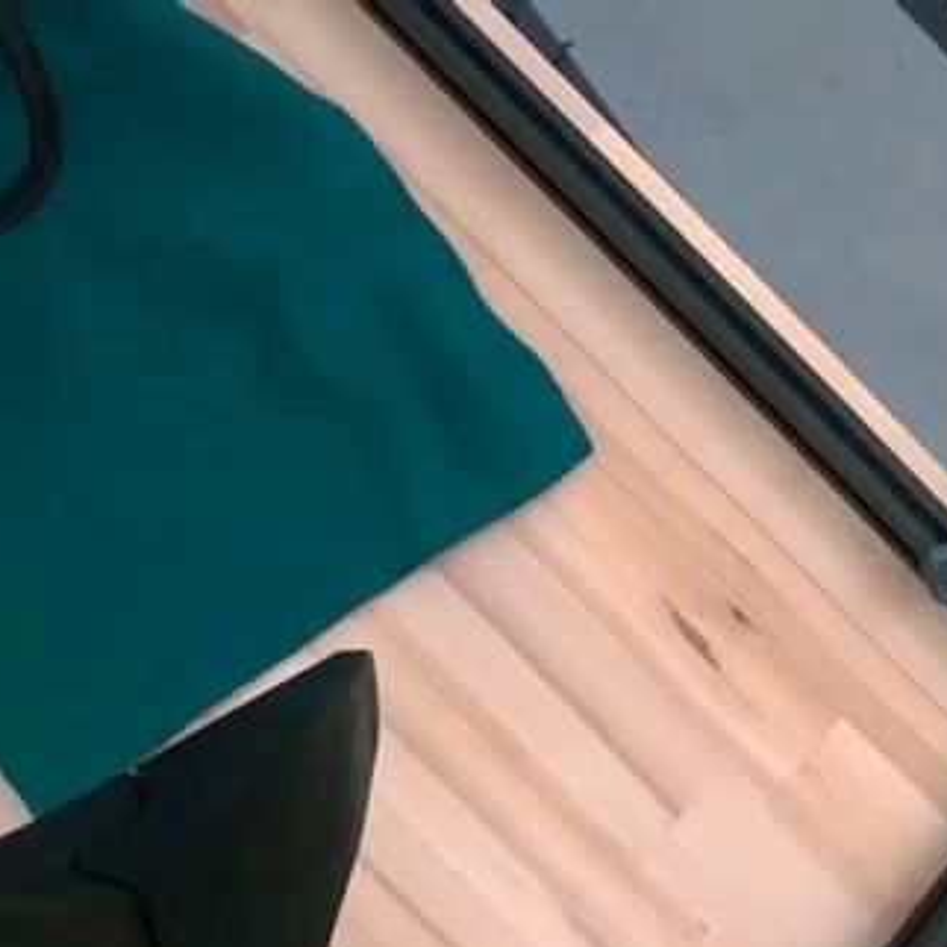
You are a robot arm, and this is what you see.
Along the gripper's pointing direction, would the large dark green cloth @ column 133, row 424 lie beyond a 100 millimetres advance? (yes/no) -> yes
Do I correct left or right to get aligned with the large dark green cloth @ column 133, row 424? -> left
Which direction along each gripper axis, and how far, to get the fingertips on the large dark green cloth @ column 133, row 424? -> left by 172 millimetres, then down by 25 millimetres, then forward by 227 millimetres
